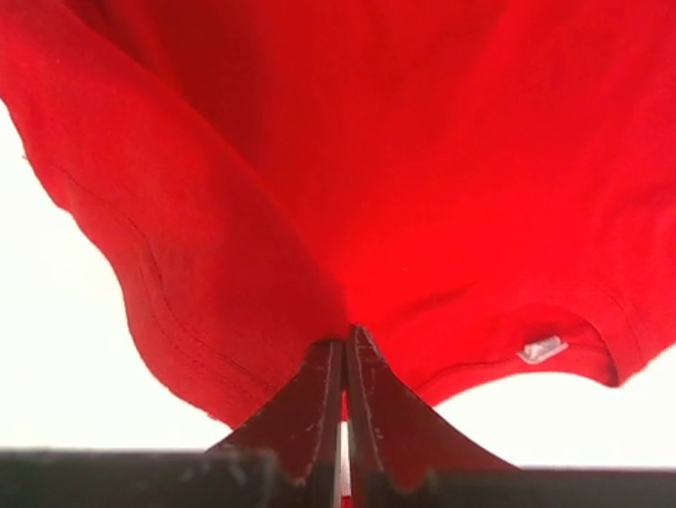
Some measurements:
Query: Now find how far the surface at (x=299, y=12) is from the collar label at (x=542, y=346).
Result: ~0.262m
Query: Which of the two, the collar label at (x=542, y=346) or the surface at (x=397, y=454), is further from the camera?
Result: the collar label at (x=542, y=346)
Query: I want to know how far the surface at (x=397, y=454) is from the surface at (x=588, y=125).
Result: ~0.280m
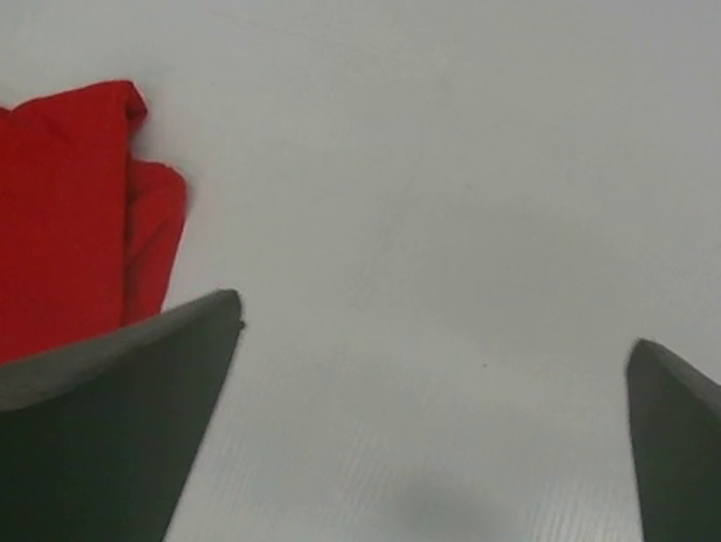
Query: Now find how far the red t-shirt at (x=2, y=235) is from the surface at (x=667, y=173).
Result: ~0.415m
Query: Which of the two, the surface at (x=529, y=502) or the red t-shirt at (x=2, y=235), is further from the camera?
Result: the red t-shirt at (x=2, y=235)
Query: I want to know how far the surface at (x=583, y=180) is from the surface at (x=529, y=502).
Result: ~0.201m
